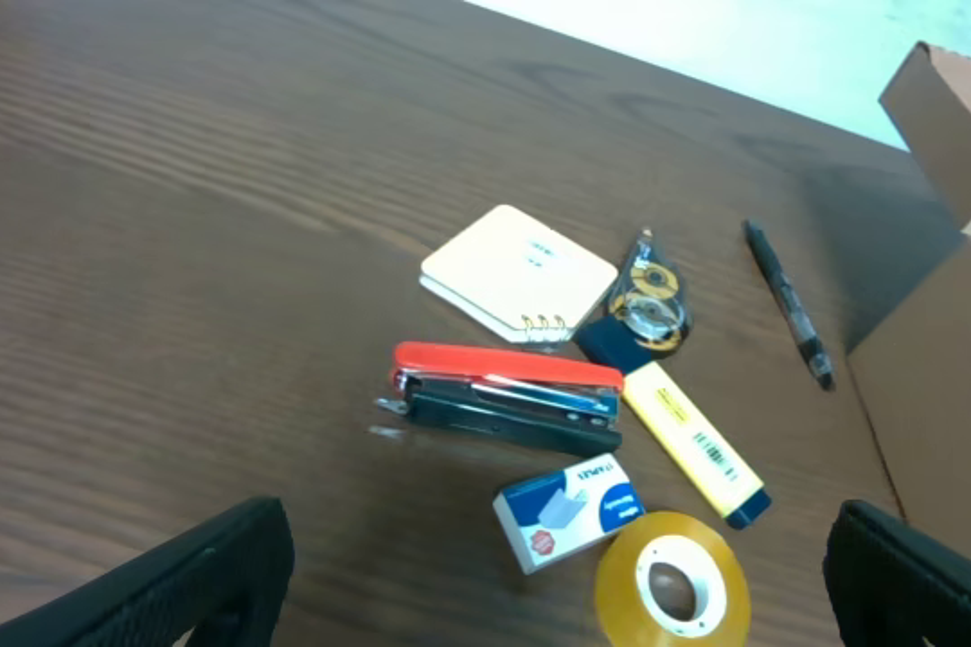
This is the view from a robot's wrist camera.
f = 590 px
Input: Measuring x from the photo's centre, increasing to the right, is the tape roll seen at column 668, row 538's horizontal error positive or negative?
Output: positive
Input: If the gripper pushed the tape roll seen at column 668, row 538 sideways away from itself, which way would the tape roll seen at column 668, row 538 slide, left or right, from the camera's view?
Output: right
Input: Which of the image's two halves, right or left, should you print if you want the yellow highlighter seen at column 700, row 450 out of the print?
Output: left
